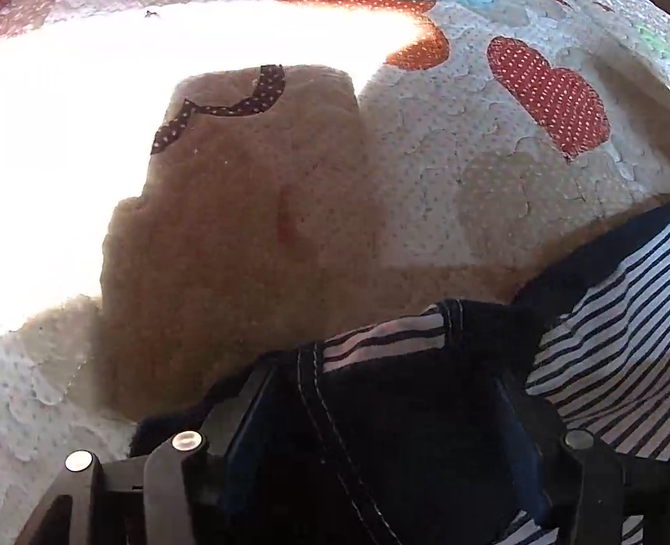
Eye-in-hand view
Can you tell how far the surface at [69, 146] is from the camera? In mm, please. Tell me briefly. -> Maybe 142 millimetres.
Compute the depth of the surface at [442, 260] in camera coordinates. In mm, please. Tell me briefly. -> Close to 141 millimetres.
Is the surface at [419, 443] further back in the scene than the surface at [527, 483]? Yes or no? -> Yes
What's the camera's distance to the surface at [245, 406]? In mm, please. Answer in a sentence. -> I'd say 92 millimetres.
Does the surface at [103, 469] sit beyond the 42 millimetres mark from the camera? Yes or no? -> Yes
